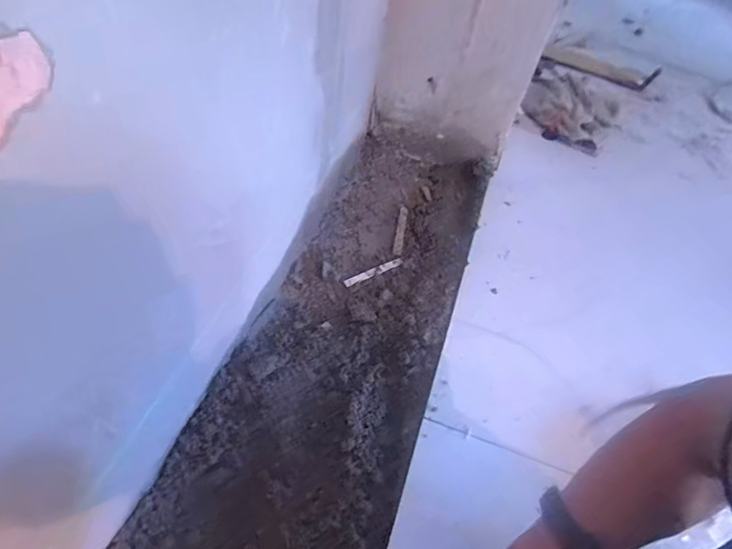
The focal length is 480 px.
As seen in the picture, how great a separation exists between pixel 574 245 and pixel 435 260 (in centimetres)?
69.6

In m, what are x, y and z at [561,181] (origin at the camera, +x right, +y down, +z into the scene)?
(0.469, -0.222, 1.140)

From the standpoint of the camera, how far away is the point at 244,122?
488 mm

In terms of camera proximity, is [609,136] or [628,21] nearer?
[609,136]

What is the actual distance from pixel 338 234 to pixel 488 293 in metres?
0.297

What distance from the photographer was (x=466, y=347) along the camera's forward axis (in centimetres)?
72.7

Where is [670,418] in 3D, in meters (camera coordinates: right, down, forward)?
(0.217, 0.102, 0.339)

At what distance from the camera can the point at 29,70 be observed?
0.815ft

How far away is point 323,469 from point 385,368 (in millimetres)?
177

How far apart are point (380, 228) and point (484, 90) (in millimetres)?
319

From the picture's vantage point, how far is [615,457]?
0.394 metres

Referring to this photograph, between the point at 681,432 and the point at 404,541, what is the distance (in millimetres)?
356

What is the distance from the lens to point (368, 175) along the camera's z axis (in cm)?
100.6

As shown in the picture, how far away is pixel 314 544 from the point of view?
21.76 inches

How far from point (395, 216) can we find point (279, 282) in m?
0.282

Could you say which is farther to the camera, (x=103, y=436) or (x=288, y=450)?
(x=288, y=450)

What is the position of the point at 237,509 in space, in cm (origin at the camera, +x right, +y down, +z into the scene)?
(-16.0, 29.3, 59.3)

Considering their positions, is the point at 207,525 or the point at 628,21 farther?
the point at 628,21

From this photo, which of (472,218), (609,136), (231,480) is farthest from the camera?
(609,136)

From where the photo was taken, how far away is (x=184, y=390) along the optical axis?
0.583 meters

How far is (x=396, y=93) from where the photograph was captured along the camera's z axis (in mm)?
947

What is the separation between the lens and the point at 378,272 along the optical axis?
2.762 ft

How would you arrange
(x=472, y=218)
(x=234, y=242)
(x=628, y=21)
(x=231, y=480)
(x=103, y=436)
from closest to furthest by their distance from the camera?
(x=103, y=436) < (x=234, y=242) < (x=231, y=480) < (x=472, y=218) < (x=628, y=21)
